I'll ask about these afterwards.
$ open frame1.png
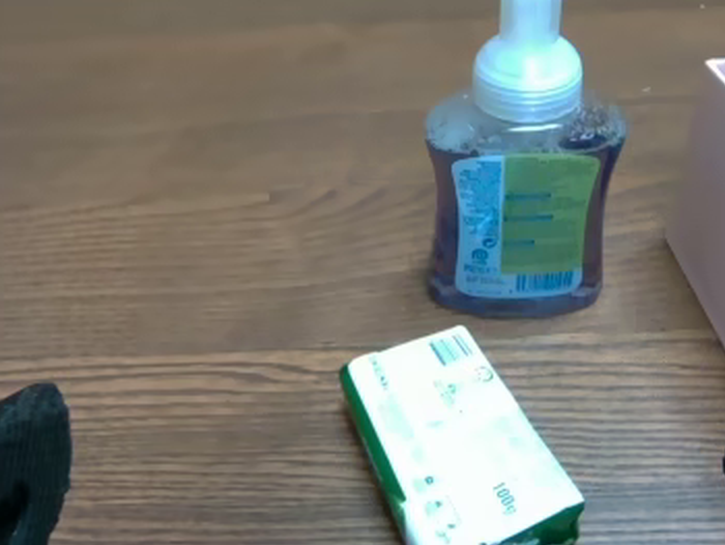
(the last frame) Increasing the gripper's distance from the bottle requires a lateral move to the left.
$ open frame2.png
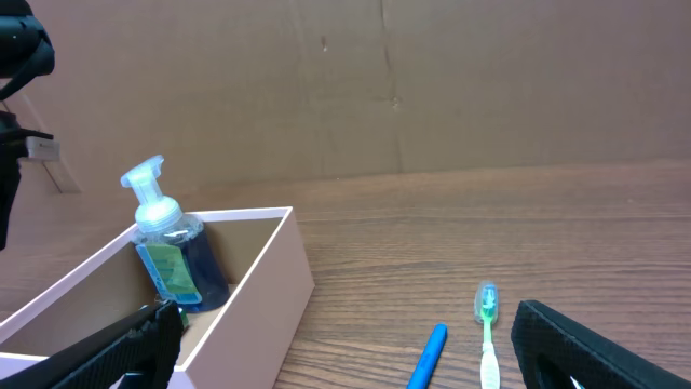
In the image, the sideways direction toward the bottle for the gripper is left.
